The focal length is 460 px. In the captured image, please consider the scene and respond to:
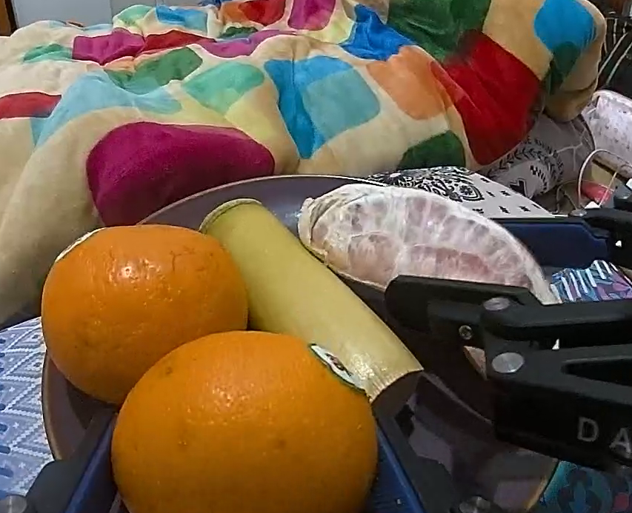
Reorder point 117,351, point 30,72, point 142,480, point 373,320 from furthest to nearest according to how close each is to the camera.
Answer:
1. point 30,72
2. point 373,320
3. point 117,351
4. point 142,480

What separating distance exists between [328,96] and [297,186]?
0.899ft

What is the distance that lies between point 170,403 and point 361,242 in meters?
0.094

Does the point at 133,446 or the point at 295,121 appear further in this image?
the point at 295,121

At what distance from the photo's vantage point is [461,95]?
1.654ft

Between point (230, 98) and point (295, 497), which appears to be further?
point (230, 98)

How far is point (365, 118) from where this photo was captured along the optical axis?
0.457 meters

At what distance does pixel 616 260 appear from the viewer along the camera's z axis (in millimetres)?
143

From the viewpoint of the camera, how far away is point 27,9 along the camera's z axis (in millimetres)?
1341

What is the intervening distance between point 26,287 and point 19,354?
160 millimetres

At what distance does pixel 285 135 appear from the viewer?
16.49 inches

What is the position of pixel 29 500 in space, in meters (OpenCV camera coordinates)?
(-0.051, 0.044, 0.062)

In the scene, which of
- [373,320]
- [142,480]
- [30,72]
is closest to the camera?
[142,480]

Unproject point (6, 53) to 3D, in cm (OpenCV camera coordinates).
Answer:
(-49.0, -35.6, 57.1)

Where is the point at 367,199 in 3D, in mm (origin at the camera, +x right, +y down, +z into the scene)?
(20, -21, 170)

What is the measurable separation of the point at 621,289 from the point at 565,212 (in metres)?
0.481

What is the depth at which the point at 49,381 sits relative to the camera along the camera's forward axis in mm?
133

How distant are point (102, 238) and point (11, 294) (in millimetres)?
235

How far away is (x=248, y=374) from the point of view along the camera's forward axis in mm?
90

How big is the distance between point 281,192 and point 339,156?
0.224 meters

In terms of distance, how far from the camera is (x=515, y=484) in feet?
0.381

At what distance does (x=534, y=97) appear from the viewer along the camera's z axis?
0.493 m

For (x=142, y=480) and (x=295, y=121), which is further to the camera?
(x=295, y=121)
